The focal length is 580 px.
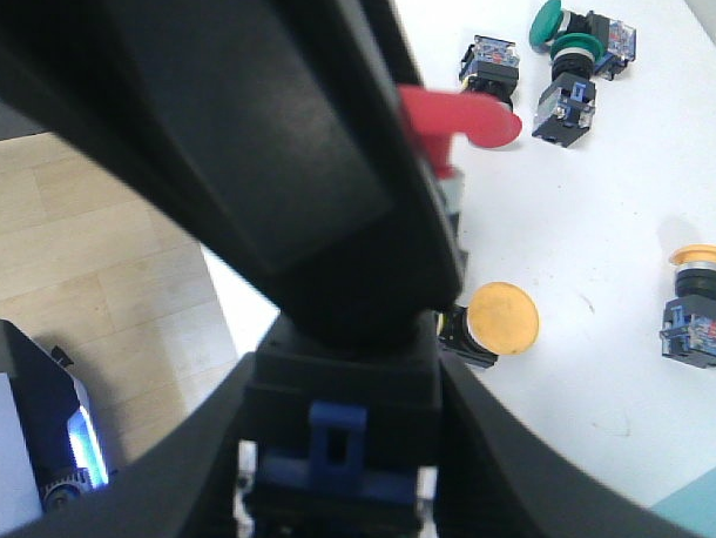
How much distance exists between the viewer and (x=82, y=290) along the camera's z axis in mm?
999

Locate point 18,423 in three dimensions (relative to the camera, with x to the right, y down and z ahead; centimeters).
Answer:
(-43.8, 19.9, 74.9)

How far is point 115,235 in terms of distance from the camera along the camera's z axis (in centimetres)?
104.0

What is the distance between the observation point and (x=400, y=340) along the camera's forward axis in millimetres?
98

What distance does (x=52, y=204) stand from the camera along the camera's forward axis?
102.6cm

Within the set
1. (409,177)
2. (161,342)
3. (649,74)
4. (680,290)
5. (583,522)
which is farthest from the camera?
(161,342)

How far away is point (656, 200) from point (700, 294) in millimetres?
83

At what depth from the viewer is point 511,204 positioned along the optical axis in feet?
1.348

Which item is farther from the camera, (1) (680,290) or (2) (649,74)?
(2) (649,74)

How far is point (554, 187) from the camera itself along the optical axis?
0.423 m

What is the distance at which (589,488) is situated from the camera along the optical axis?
7.3 cm

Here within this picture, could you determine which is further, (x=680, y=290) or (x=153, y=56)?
(x=680, y=290)

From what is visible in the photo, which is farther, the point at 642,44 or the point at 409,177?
the point at 642,44

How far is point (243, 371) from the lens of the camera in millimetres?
99

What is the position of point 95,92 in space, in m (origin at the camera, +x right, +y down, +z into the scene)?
(-0.031, -0.021, 0.068)

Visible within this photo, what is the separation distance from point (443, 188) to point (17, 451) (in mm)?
801

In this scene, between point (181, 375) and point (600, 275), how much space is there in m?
0.774

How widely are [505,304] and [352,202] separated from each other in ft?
0.749

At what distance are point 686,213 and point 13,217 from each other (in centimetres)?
101.7

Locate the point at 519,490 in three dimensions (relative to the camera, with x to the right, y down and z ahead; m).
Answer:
(0.019, 0.026, 0.069)

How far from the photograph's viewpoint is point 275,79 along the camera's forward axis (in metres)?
0.071

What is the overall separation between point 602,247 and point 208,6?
40.2cm

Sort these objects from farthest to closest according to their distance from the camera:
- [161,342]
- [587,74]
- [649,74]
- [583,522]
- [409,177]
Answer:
[161,342], [649,74], [587,74], [409,177], [583,522]
